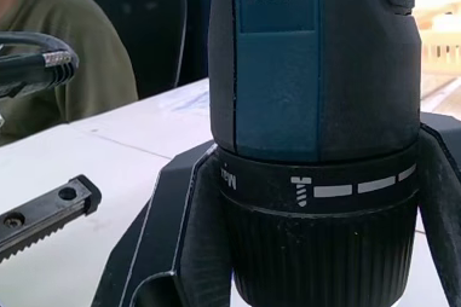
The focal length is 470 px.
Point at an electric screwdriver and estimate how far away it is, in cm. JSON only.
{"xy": [313, 41], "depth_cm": 7.0}
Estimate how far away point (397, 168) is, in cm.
7.7
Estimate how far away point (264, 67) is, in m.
0.07
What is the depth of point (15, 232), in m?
0.13
